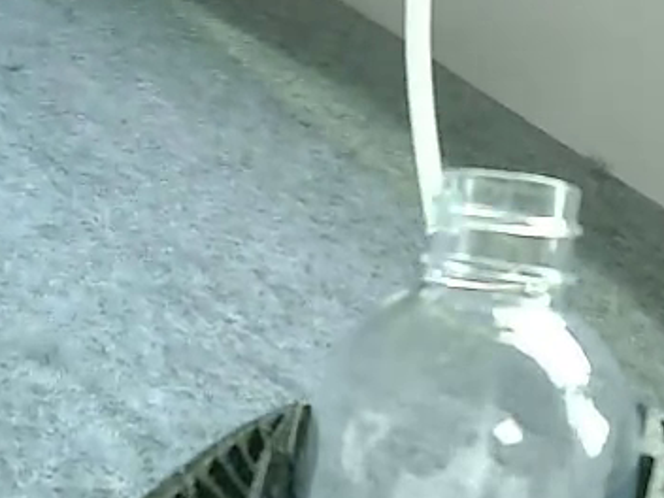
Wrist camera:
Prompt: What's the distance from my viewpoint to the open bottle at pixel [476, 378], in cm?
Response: Maybe 10 cm.

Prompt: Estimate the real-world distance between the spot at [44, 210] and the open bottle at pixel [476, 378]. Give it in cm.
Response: Approximately 28 cm.

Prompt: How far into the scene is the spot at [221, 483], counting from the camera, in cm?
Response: The depth is 11 cm.

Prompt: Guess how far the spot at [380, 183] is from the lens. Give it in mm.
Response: 426 mm from the camera.

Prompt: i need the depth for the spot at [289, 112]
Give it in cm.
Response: Its depth is about 47 cm.

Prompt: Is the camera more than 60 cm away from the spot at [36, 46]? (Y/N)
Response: N

